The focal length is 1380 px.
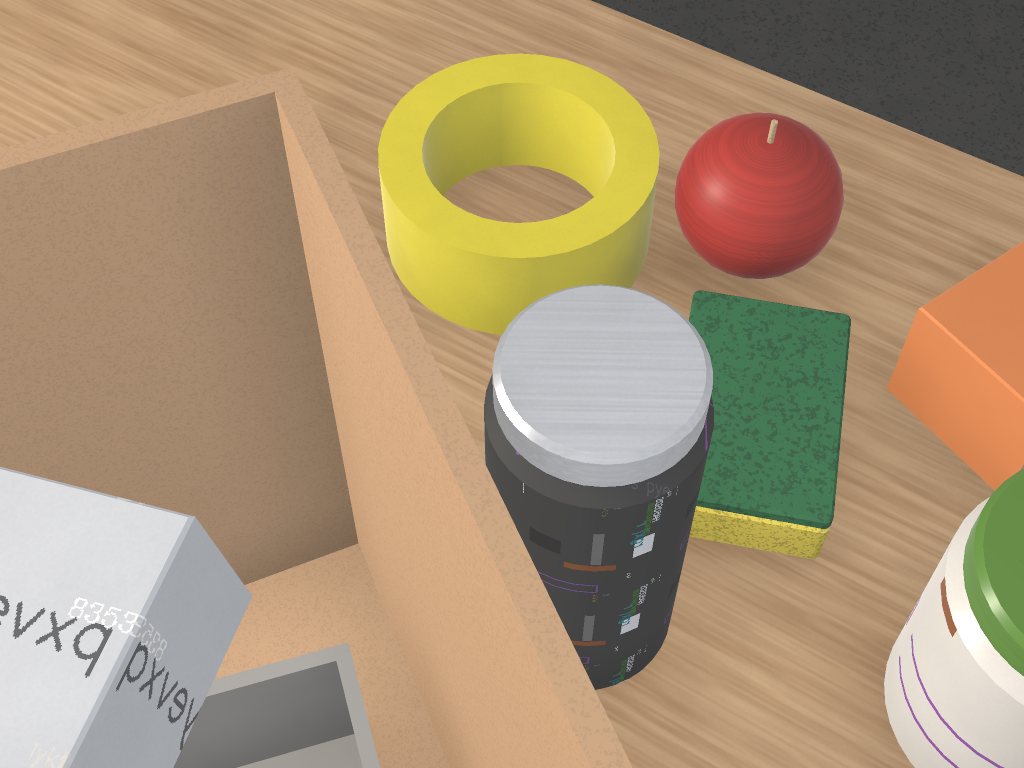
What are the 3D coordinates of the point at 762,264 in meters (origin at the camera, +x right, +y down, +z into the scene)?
(0.097, -0.046, 0.537)

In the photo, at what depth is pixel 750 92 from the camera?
631 millimetres

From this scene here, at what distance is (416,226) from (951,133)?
4.710ft

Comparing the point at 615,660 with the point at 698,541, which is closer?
the point at 615,660

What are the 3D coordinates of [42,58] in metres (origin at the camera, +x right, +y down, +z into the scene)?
(-0.218, -0.151, 0.642)

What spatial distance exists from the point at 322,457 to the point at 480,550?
19.2cm

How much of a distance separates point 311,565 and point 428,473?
8.45 inches

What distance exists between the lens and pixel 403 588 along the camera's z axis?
1.325 ft

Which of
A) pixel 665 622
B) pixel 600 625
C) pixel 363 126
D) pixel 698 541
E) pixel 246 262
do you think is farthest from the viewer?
pixel 363 126

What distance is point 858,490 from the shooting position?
20.12 inches

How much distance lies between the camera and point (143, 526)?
0.860 feet

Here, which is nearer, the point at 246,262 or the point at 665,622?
the point at 246,262

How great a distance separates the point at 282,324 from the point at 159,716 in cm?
14.2

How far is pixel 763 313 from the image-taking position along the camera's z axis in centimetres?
52.1

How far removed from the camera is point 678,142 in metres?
0.61

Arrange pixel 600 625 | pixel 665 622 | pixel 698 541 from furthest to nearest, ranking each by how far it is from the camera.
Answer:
pixel 698 541
pixel 665 622
pixel 600 625

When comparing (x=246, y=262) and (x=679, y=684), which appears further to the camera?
(x=679, y=684)

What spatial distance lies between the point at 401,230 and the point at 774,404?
0.16m

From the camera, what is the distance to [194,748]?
0.42m

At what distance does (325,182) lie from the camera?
0.30 m

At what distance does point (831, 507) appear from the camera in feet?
1.55

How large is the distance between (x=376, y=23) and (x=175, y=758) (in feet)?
1.49

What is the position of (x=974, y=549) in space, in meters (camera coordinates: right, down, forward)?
(0.128, 0.046, 0.382)
